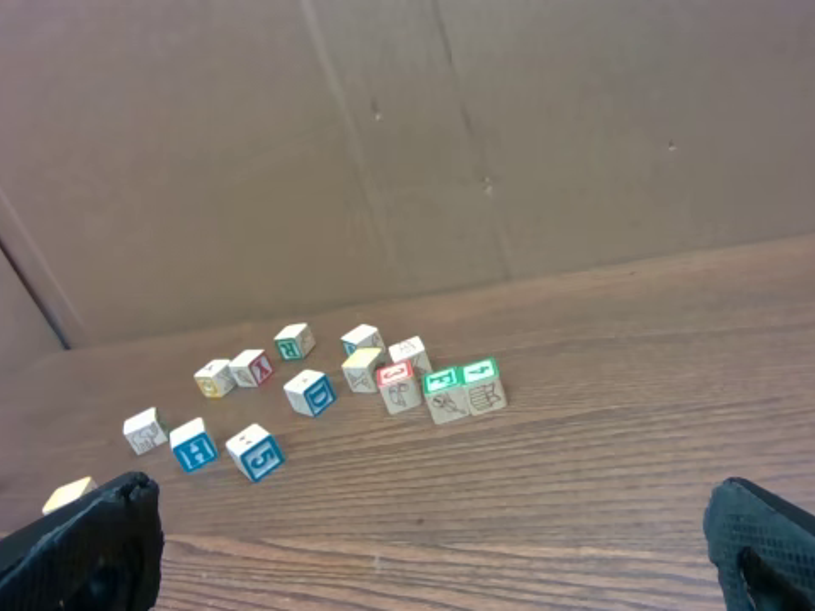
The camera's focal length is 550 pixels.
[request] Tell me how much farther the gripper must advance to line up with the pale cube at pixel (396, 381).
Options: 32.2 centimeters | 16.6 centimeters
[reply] 32.2 centimeters
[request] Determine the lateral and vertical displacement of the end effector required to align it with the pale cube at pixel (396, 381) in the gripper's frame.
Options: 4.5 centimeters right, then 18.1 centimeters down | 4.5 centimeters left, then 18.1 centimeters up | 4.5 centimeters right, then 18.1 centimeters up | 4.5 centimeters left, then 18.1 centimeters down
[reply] 4.5 centimeters left, then 18.1 centimeters down
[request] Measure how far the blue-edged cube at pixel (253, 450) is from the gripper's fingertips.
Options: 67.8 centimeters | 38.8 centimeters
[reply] 38.8 centimeters
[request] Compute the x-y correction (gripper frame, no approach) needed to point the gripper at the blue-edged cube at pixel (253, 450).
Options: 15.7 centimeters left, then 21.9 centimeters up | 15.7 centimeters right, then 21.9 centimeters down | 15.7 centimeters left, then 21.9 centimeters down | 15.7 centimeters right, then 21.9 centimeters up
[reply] 15.7 centimeters left, then 21.9 centimeters down
